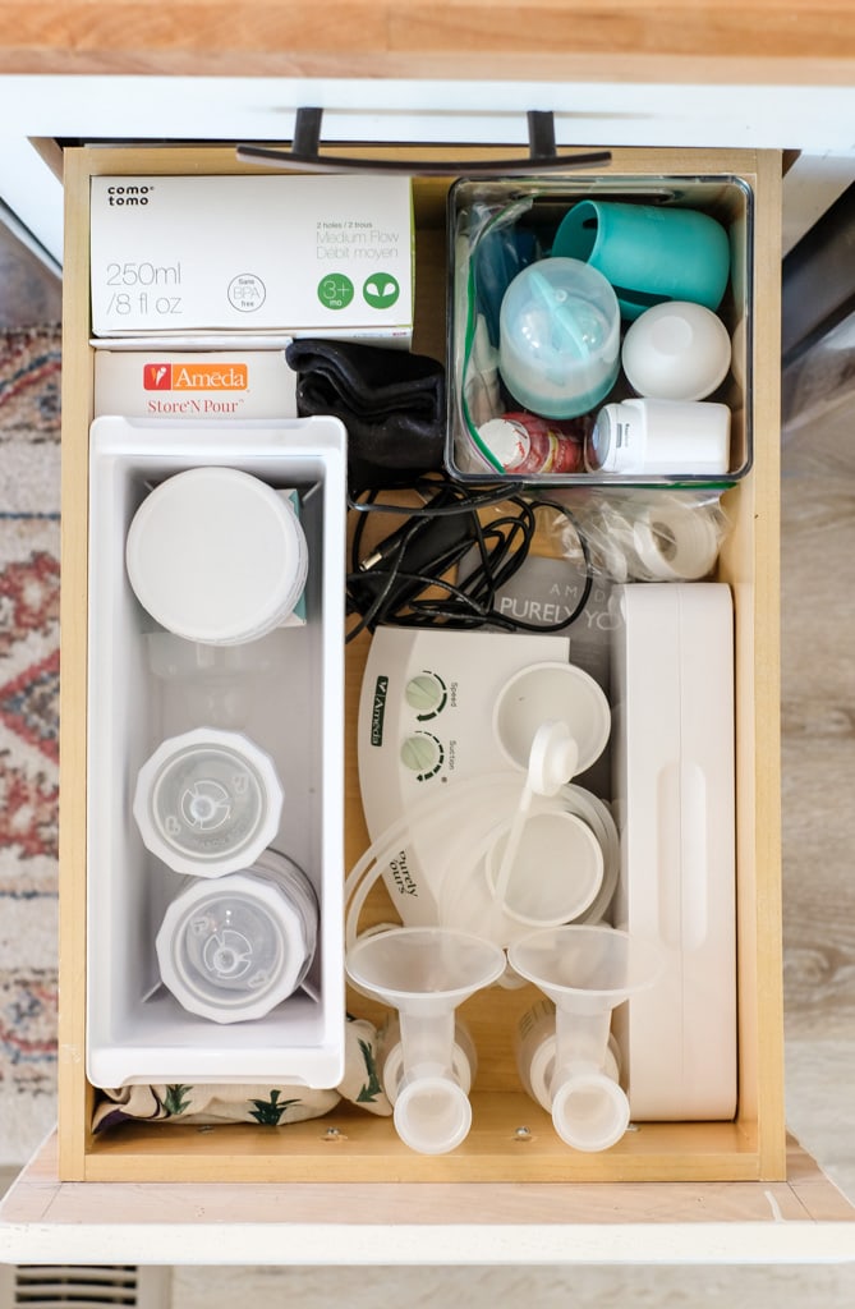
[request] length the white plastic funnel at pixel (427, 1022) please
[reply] I'd put the white plastic funnel at pixel (427, 1022) at 11.3 centimetres.
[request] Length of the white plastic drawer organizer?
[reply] It's about 32.3 centimetres long.
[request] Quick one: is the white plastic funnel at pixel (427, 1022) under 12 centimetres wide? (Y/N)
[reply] Y
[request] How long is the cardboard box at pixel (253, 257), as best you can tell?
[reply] Around 15.4 centimetres, longest side.
